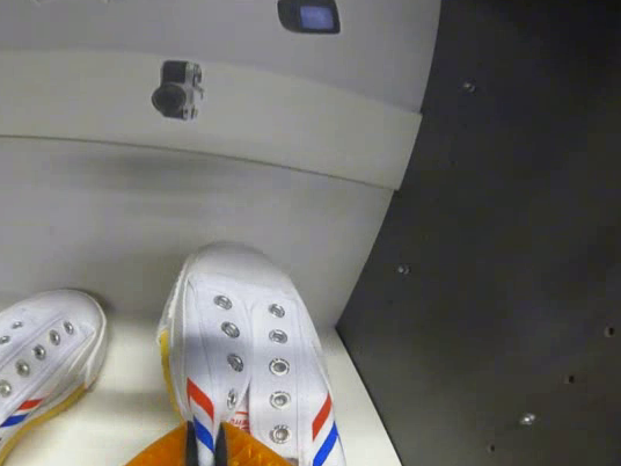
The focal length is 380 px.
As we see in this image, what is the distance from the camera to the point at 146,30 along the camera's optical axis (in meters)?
0.204

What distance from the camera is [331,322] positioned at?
0.370m

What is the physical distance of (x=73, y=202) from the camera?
239 millimetres

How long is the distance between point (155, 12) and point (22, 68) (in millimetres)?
103

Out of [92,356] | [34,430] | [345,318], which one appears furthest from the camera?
[345,318]

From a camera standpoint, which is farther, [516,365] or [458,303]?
[458,303]

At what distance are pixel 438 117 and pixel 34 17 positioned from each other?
0.986 feet

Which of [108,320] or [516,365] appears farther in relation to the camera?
[108,320]

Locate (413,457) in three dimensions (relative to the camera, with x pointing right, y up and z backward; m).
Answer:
(0.083, -0.169, -0.213)

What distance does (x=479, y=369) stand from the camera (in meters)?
0.193

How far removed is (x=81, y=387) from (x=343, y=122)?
0.912ft

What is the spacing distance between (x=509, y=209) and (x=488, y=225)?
0.019m

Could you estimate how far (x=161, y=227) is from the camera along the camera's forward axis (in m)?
0.271

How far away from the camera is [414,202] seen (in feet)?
0.952

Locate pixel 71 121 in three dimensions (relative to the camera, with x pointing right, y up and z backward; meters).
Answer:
(-0.157, 0.094, -0.213)

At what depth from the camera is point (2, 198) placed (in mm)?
217

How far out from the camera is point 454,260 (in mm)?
238

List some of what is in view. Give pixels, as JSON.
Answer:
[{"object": "shoes", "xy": [245, 358]}]
